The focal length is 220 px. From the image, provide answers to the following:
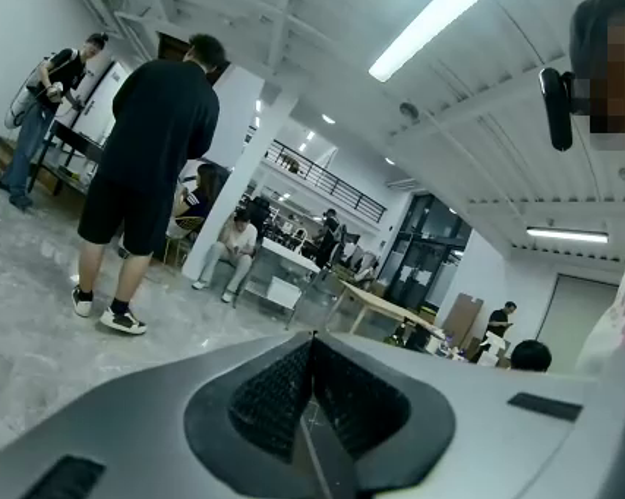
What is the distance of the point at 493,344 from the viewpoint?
62.3cm

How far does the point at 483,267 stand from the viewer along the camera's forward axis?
4.174 m

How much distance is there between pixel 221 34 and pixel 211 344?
3.383 m

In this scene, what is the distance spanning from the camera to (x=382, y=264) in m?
5.710

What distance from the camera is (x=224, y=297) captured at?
225.4cm

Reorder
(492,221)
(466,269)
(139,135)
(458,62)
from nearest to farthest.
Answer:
(139,135), (458,62), (492,221), (466,269)

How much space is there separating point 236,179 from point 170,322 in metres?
1.591

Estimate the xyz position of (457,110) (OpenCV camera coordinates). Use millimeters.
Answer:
(1393, -1283, 1632)

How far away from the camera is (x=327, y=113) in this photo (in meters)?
2.542

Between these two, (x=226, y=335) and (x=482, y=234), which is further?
(x=482, y=234)

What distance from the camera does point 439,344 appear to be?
1.367m

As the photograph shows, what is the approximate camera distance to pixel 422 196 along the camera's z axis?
211.11 inches

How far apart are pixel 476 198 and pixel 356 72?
2.657 meters

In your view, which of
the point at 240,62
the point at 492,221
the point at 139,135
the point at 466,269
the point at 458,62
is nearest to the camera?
the point at 139,135

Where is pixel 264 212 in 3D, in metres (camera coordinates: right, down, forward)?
(-0.935, -0.699, 4.161)

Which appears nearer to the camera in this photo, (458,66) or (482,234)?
(458,66)

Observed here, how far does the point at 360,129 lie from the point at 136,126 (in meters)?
2.677

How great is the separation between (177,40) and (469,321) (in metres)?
7.315

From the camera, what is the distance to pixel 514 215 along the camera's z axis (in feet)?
8.875

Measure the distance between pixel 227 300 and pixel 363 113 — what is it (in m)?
2.866

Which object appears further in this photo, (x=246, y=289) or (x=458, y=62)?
(x=246, y=289)

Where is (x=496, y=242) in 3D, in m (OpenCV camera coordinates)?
(3.575, -0.055, 3.594)

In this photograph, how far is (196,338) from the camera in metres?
1.455
